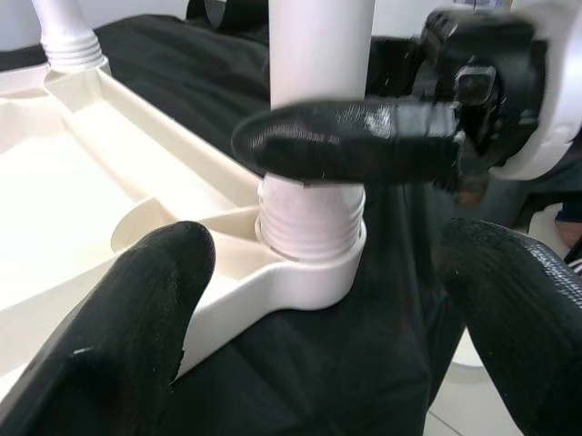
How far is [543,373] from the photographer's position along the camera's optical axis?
0.204ft

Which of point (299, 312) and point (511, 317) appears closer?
point (511, 317)

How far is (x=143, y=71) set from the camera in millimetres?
400

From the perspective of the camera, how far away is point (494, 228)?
0.272 feet

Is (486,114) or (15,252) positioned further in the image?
(15,252)

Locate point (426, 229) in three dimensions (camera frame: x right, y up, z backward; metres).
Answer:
(0.085, -0.008, -0.234)

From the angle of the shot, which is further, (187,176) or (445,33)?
(187,176)

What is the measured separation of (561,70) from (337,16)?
0.071 metres

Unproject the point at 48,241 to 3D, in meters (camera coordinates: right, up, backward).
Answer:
(-0.135, -0.014, -0.203)

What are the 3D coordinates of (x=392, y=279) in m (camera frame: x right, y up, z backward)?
(0.054, -0.035, -0.203)

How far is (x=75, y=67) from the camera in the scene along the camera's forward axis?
1.107 ft

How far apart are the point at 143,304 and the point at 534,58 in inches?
5.03

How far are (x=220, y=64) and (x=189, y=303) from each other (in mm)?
391

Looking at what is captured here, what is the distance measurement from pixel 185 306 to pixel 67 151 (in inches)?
10.08

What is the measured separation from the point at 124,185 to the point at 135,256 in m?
0.182

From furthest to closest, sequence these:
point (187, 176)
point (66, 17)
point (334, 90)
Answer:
point (66, 17) > point (187, 176) > point (334, 90)

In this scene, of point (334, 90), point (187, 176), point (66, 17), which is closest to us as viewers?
point (334, 90)

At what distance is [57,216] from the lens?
0.219 meters

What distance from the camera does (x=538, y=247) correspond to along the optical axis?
7.3 centimetres

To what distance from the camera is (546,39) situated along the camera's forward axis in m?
0.113

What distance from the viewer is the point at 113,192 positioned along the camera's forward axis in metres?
0.238

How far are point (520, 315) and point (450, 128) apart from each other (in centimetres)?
6.4

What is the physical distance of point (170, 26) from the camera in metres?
0.484
